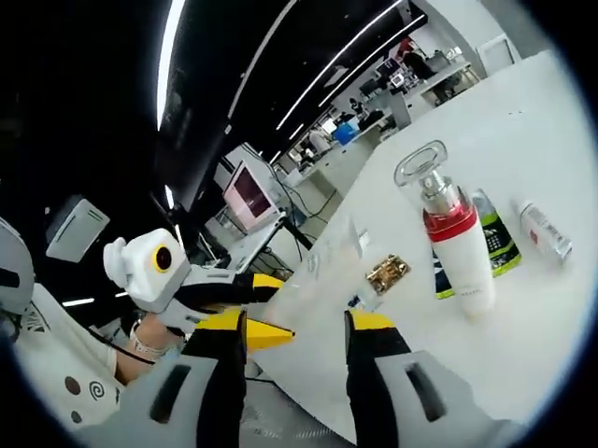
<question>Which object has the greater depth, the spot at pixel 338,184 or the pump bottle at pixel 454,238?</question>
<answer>the spot at pixel 338,184</answer>
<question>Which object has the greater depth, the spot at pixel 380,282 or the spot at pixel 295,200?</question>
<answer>the spot at pixel 295,200</answer>
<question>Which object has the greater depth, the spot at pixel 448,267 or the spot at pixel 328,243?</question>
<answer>the spot at pixel 328,243</answer>
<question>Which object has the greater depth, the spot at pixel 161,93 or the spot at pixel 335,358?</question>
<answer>the spot at pixel 161,93</answer>
